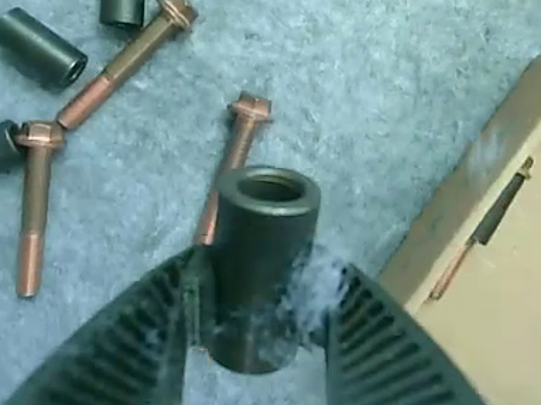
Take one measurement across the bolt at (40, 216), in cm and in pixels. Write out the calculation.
Real size ≈ 6.9 cm
Edge pixels: (40, 122), (40, 281)
Size in the image = 281 − 122 = 159 px
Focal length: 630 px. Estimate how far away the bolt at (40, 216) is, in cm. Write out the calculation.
Distance from the camera = focal length × real size / size in the image = 630 × 6.9 / 159 = 27.3 cm
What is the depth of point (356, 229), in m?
0.284
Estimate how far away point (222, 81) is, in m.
0.277
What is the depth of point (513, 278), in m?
0.290
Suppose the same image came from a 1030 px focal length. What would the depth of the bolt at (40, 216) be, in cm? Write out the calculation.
Distance from the camera = focal length × real size / size in the image = 1030 × 6.9 / 159 = 44.7 cm
